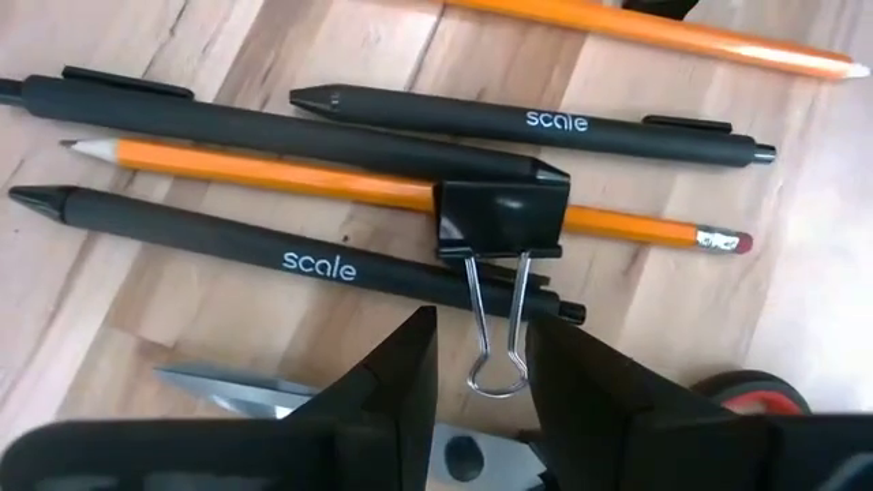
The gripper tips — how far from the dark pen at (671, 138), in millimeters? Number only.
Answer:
78
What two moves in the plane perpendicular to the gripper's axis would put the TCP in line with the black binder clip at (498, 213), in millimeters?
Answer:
right by 2, up by 25
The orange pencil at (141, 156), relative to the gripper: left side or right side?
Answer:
left
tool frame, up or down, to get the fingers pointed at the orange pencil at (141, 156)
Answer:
up
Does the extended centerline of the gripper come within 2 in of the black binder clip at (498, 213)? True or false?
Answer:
true
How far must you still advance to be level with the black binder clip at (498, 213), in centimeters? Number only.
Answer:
0.8
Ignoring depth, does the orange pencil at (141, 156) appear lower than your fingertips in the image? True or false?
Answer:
false
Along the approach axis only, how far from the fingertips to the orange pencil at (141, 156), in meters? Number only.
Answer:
0.013
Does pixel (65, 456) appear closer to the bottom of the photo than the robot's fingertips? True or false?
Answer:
true
